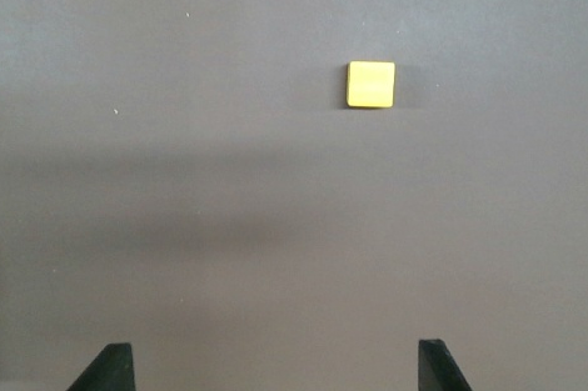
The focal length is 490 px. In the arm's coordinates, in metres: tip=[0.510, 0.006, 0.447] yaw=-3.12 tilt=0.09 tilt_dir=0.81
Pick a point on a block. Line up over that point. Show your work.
Block: pixel (370, 78)
Where the gripper would land: (318, 156)
Gap right in the image ≈ 0.061 m
Gap up in the image ≈ 0.095 m
Image right, in the arm's axes = (cos(yaw), sin(yaw)) = (cos(-3.12), sin(-3.12)) = (-1.000, -0.022)
Image up, in the arm's axes = (-sin(yaw), cos(yaw)) = (0.022, -1.000)
Move = gap right × image right + gap up × image up = 0.061 × (-1.000, -0.022) + 0.095 × (0.022, -1.000) = (-0.059, -0.096) m
Goal = tip + move = (0.510, 0.006) + (-0.059, -0.096) = (0.451, -0.090) m
Length of the move = √((-0.059)² + (-0.096)²) = 0.113 m
Lined up to begin with (within 0.02 m)? 0.113 ≥ 0.02, so no
